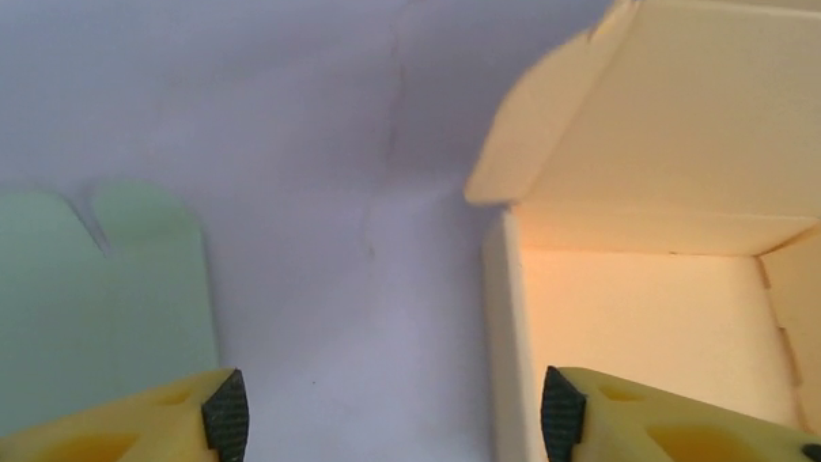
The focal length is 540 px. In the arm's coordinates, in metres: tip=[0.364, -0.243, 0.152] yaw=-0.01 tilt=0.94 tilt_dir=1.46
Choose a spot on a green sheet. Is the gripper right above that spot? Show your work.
Green sheet: at (74, 292)
Going straight down, the gripper lands at: (350, 440)
Error right in the picture ≈ -0.119 m
Error up in the picture ≈ 0.056 m
Picture right, in the arm's axes = (cos(yaw), sin(yaw)) = (cos(-0.01), sin(-0.01)) = (1.000, -0.010)
Picture up, in the arm's axes = (-sin(yaw), cos(yaw)) = (0.010, 1.000)
Move = error right × picture right + error up × picture up = -0.119 × (1.000, -0.010) + 0.056 × (0.010, 1.000) = (-0.118, 0.057) m
Target = tip + move = (0.364, -0.243) + (-0.118, 0.057) = (0.246, -0.186) m
Distance to move = √((-0.118)² + 0.057²) = 0.131 m
Lined up (within 0.02 m)? 0.131 ≥ 0.02, so no
